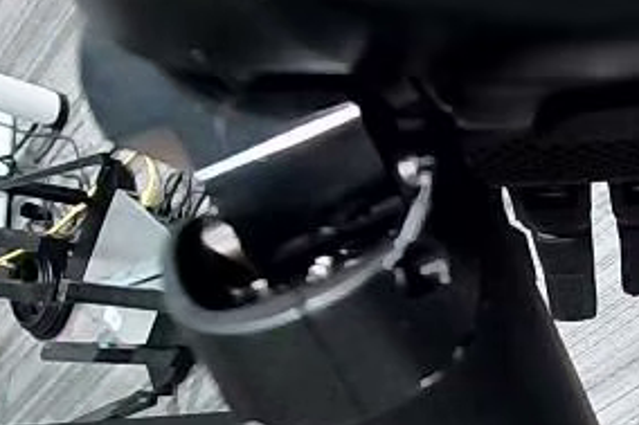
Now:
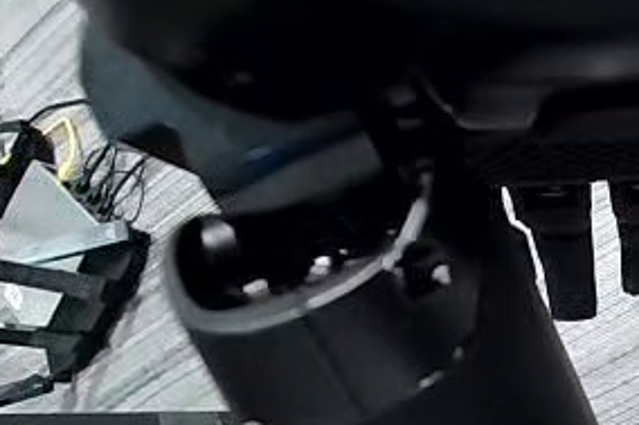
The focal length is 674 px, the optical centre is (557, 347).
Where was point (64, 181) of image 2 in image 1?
[147, 206]
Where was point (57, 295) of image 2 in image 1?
[152, 313]
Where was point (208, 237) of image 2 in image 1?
on the gripper
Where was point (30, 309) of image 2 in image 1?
[129, 328]
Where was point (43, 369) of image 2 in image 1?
[147, 384]
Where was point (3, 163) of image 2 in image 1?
[90, 195]
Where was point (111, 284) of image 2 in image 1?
hidden
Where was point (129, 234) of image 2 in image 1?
hidden
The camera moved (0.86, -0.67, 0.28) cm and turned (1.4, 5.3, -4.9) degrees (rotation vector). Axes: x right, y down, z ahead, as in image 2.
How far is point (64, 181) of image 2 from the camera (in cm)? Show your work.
Match in image 1: (147, 206)
Lens distortion: small
With the camera's turn undone = (147, 206) rotated by (-1.4, -5.3, 4.9) degrees = (73, 176)
Parallax in x = 73 - 64 = 9 px, too small to triangulate
Depth ≈ 86.7 cm
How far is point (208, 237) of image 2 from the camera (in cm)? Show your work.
Match in image 1: it moves with the camera, so can't triangulate
Depth ≈ 6.6 cm
